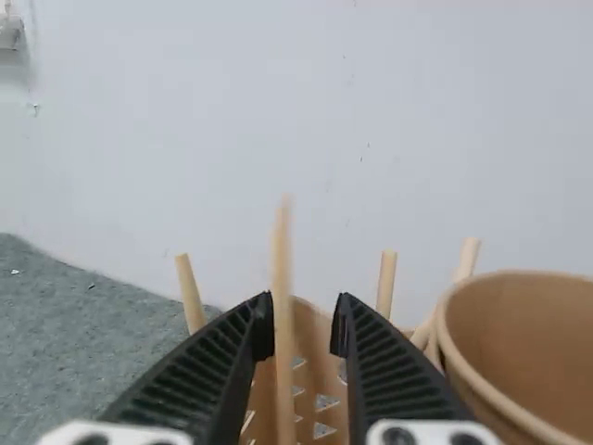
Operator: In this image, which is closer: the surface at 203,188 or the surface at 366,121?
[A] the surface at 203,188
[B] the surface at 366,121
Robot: [B] the surface at 366,121
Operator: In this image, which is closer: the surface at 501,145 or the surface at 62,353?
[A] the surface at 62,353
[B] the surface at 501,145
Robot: [B] the surface at 501,145
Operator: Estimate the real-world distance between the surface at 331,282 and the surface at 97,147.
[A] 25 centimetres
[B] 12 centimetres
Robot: [A] 25 centimetres
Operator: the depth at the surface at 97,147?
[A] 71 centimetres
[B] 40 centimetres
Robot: [B] 40 centimetres
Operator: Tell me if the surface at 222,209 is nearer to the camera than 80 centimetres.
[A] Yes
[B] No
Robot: [A] Yes
